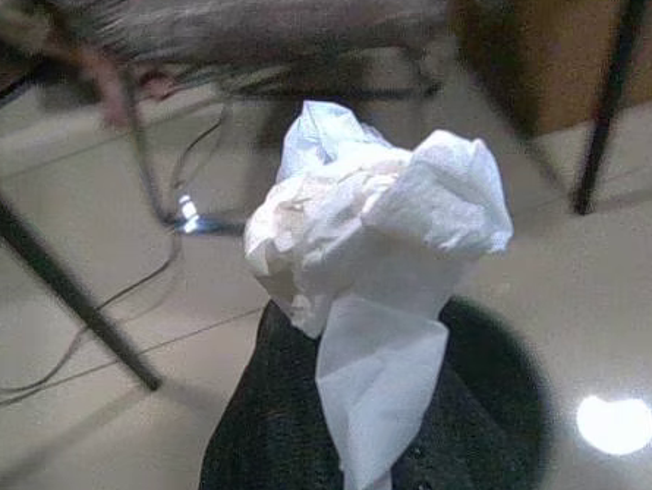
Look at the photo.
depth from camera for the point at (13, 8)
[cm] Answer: About 104.8 cm
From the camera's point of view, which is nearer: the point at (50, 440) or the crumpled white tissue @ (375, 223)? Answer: The crumpled white tissue @ (375, 223)
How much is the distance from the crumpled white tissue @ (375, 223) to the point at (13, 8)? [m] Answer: About 1.216 m
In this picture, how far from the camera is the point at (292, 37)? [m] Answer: About 0.659 m
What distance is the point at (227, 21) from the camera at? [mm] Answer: About 666 mm
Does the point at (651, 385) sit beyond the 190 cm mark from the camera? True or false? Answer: False
